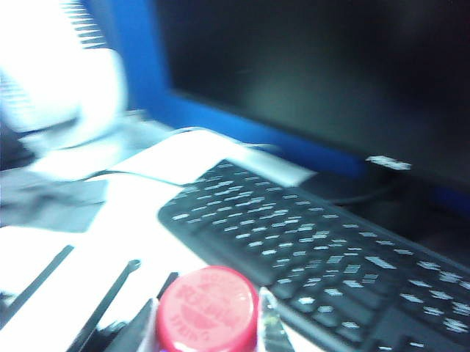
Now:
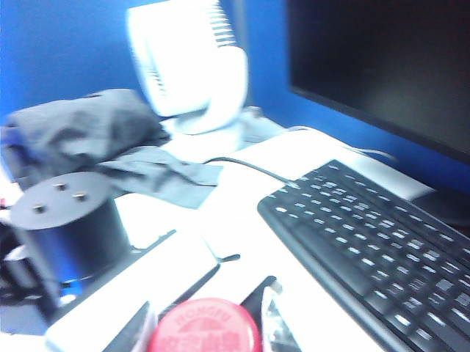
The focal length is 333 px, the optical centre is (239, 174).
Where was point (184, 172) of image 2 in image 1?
[63, 193]
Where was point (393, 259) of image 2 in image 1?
[290, 246]
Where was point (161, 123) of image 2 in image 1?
[22, 140]
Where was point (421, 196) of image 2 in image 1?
[307, 179]
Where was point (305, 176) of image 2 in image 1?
[200, 178]
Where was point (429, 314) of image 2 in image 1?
[328, 288]
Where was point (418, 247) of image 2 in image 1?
[310, 228]
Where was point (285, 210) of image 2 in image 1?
[187, 214]
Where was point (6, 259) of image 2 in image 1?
out of view
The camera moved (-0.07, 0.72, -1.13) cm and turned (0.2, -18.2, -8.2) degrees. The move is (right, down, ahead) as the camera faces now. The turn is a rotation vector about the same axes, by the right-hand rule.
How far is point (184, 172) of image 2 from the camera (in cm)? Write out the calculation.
Match in image 1: (63, 193)
Lens distortion: small
Corrected for the turn = (63, 193) rotated by (-0.2, 18.2, 8.2) degrees = (181, 177)
Shift in y = 177 - 172 = 5 px, too small to triangulate
Estimated depth ≈ 52.9 cm
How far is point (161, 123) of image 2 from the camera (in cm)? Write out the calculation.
Match in image 1: (22, 140)
Lens distortion: small
Corrected for the turn = (22, 140) rotated by (-0.2, 18.2, 8.2) degrees = (156, 126)
Shift in x = 156 - 161 = -5 px, too small to triangulate
Estimated depth ≈ 66.4 cm
